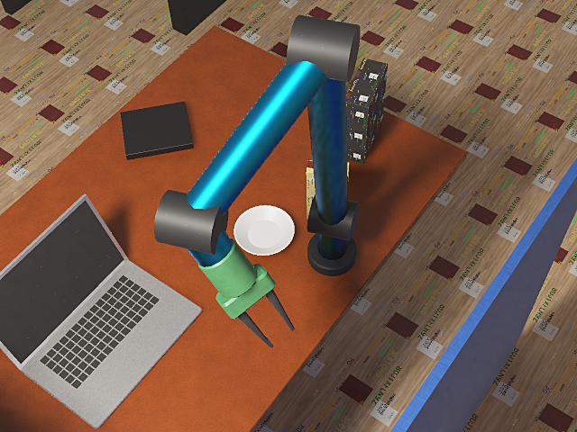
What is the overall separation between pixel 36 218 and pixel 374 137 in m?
0.866

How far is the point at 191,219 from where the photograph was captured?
125.6 centimetres

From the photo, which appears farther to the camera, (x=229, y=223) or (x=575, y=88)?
(x=575, y=88)

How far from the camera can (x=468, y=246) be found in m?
2.836

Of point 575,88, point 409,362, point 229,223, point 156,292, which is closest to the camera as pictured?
point 156,292

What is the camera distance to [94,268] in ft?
6.001

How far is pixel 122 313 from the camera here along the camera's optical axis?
181.6cm

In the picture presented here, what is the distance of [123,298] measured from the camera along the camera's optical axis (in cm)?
183.7

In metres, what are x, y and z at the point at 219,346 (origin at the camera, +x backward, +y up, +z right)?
(-1.776, -0.285, -0.150)

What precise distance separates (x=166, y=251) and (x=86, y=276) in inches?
7.90

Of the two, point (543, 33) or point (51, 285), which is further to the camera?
point (543, 33)

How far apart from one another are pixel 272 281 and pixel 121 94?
2121 mm

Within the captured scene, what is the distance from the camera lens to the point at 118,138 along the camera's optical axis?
2.131m

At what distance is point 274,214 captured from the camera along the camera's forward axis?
6.429 feet

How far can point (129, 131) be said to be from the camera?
6.936ft

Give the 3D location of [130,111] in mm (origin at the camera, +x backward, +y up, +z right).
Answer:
(-2156, 277, -418)

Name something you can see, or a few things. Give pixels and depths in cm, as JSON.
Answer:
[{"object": "box", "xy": [365, 108], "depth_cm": 189.4}]

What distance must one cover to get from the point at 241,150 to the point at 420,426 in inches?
23.54
